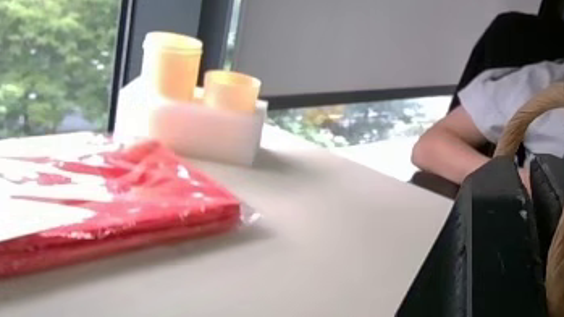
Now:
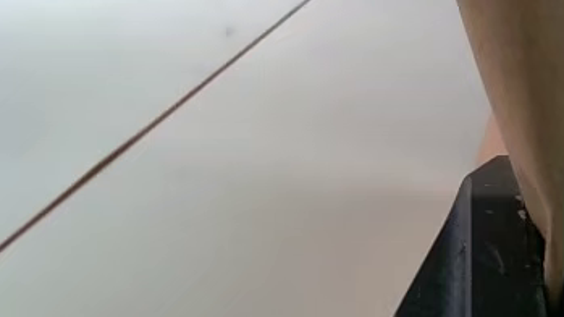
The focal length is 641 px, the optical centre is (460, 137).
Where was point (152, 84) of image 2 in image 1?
out of view
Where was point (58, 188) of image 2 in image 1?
out of view
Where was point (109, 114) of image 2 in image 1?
out of view
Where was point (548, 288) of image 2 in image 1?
on the gripper
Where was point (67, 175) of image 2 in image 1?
out of view
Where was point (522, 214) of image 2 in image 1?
on the gripper
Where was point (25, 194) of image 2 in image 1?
out of view
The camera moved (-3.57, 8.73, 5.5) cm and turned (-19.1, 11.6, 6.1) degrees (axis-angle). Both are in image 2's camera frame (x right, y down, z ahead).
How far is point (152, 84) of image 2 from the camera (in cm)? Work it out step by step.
In image 1: out of view, so can't triangulate
Estimated depth ≈ 30.1 cm
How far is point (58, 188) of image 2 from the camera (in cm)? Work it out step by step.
In image 1: out of view, so can't triangulate
Estimated depth ≈ 23.0 cm
